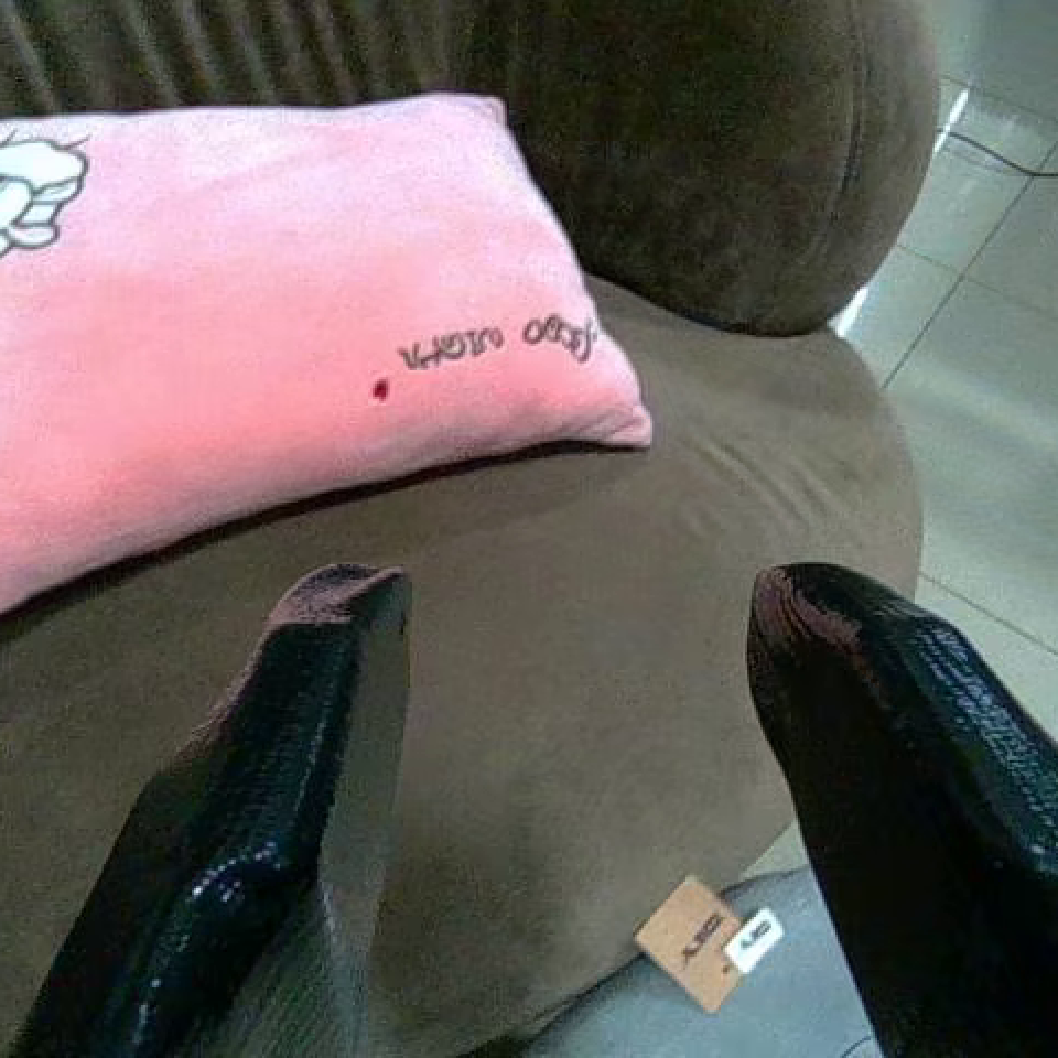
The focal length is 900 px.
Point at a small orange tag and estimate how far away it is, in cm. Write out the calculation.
Position in the image: (688, 935)
Opposite edges: (663, 907), (740, 979)
Apparent size = √((740 − 663)² + (979 − 907)²) = 105 px
True size ≈ 4.9 cm
Distance from the camera = focal length × true size / apparent size = 900 × 4.9 / 105 = 42.0 cm
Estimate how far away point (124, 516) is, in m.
0.432
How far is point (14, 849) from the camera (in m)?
0.405
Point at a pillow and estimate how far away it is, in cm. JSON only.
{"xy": [168, 325], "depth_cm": 43.6}
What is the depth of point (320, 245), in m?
0.470
